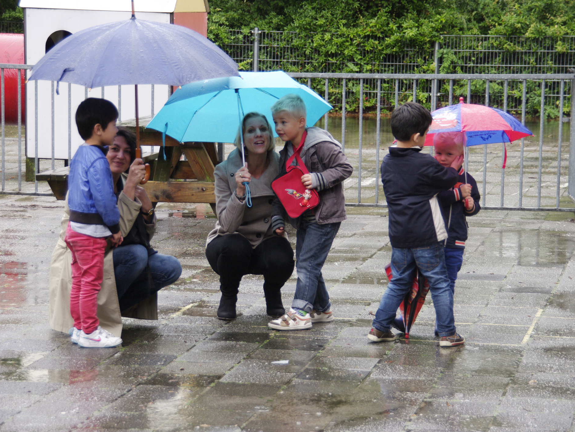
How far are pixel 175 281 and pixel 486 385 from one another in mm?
2869

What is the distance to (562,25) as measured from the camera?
125ft

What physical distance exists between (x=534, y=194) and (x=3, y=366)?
1165cm

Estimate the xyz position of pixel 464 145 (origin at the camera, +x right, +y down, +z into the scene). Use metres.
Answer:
(1.03, -0.41, 8.77)

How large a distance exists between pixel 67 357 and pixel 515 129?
111 inches

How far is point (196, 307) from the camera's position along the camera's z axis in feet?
33.3

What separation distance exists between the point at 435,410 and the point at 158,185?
8.73 m

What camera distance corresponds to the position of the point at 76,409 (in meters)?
6.68

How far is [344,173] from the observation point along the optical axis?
8871 millimetres

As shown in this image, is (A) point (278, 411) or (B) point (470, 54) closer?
(A) point (278, 411)

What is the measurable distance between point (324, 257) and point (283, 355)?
3.62 feet

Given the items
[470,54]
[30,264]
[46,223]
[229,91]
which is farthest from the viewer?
[470,54]

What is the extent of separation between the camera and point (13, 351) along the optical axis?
8257mm

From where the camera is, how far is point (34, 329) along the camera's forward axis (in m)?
9.09

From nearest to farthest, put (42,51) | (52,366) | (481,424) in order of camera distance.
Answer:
(481,424) → (52,366) → (42,51)

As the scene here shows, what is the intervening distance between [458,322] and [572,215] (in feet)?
23.5

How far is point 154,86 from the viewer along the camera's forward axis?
1787cm

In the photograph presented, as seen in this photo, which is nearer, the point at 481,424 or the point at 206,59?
the point at 481,424

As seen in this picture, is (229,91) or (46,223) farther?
(46,223)

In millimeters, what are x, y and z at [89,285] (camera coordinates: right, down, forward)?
(-1080, 379, 8244)

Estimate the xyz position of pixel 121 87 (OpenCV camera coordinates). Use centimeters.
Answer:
(-207, -159, 1879)

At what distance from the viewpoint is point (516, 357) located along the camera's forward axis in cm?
798

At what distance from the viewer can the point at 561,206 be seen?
16842 millimetres
